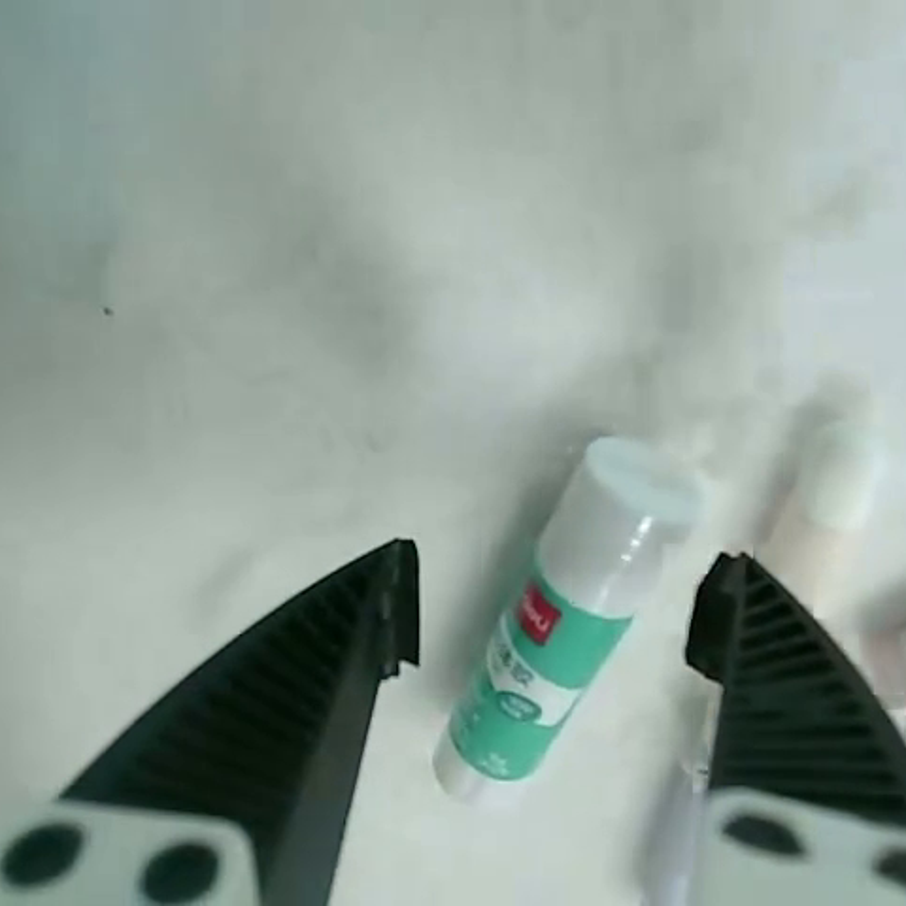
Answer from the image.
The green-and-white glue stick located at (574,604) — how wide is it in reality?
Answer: 19mm
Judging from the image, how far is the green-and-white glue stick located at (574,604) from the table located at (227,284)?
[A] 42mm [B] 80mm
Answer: B
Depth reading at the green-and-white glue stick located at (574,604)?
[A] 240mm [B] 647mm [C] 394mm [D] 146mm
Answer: D
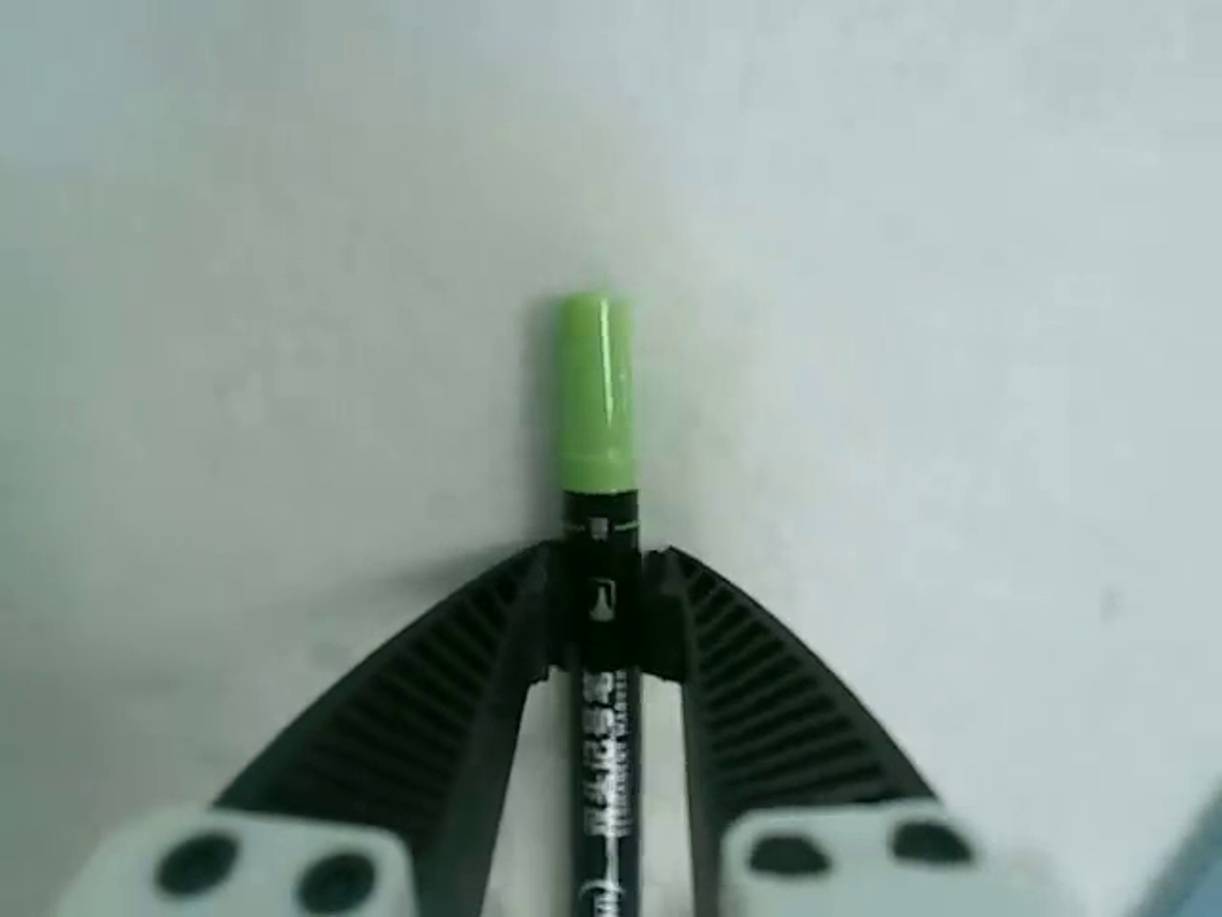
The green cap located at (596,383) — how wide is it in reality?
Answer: 11mm
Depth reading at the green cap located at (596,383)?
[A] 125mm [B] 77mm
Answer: A
